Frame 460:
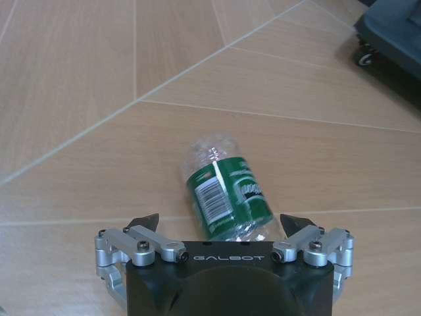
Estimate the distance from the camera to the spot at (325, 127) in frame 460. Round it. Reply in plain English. 36 centimeters.
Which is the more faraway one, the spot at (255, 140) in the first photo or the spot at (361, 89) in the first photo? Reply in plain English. The spot at (361, 89) in the first photo.
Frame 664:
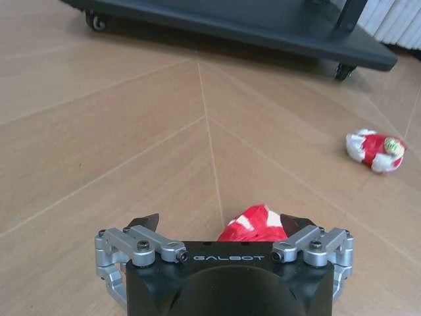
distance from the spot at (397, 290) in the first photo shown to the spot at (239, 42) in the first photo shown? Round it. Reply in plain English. Looks like 39 centimeters.
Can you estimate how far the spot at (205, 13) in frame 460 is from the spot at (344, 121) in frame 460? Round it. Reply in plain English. Looks like 29 centimeters.
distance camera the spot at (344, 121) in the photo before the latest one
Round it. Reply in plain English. It's about 38 centimeters away.
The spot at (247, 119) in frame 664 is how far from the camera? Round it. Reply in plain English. About 43 centimeters from the camera.
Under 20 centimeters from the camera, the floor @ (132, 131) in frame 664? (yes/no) no
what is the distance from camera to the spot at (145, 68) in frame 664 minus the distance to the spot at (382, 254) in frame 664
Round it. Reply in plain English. By about 16 centimeters.
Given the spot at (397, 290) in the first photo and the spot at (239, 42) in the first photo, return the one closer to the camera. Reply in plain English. The spot at (397, 290) in the first photo is the nearer one.
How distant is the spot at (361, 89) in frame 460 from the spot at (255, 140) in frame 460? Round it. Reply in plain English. Estimated: 27 centimeters.
